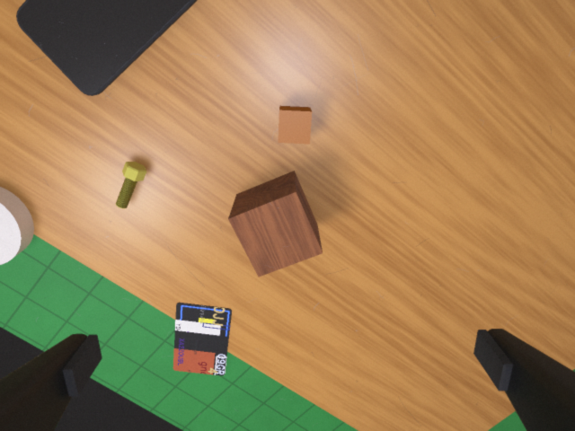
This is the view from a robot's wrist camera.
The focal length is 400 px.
### Tell me the distance from the viewpoint to the block located at (295, 125). (in m) Just the number.
0.295

### Would the cube located at (275, 224) be farther from the viewpoint than the card located at (201, 338)?
no

### Give me the range from the camera to the bolt located at (130, 182). (in m) Just the number.
0.325

### How far away from the viewer does the point at (343, 243) sit (m)? Just the number.
0.360

